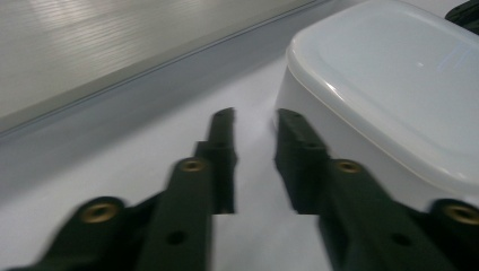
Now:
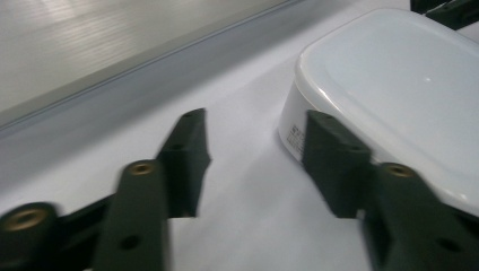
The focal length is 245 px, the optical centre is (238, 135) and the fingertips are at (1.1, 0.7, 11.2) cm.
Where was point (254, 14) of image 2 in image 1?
[267, 18]
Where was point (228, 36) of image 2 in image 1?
[240, 41]
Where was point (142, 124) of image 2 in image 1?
[159, 126]
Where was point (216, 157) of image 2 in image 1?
[242, 156]
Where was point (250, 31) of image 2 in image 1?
[263, 35]
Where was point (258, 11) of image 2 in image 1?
[271, 16]
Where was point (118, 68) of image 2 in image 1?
[126, 73]
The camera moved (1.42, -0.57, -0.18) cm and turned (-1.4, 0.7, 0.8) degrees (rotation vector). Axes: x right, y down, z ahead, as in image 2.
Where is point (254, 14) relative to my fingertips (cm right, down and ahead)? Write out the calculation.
In image 1: (267, 18)
Lens distortion: small
Corrected for the turn = (267, 18) rotated by (1.4, -0.7, -0.8) degrees = (263, 10)
Shift in x = 263 - 254 = 9 px, too small to triangulate
Estimated depth: about 24.8 cm
Right of the camera = (x - centre x) * depth / focal length = (254 - 238) * 24.8 / 245 = 1.6 cm
Down from the camera = (y - centre y) * depth / focal length = (14 - 135) * 24.8 / 245 = -12.2 cm
From the fingertips = (right, down, depth) - fingertips = (1.6, -12.2, 24.8) - (1.1, 0.7, 11.2) = (0.5, -12.9, 13.6) cm
If I closed now, would that point be between the fingertips? no
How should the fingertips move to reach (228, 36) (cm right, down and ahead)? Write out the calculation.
In image 1: (240, 41)
Lens distortion: small
Corrected for the turn = (240, 41) rotated by (1.4, -0.7, -0.8) degrees = (236, 34)
Shift in x = 236 - 228 = 8 px, too small to triangulate
Estimated depth: about 23.3 cm
Right of the camera = (x - centre x) * depth / focal length = (228 - 238) * 23.3 / 245 = -1.0 cm
Down from the camera = (y - centre y) * depth / focal length = (36 - 135) * 23.3 / 245 = -9.4 cm
From the fingertips = (right, down, depth) - fingertips = (-1.0, -9.4, 23.3) - (1.1, 0.7, 11.2) = (-2.1, -10.1, 12.1) cm
If I closed now, would that point be between the fingertips? no
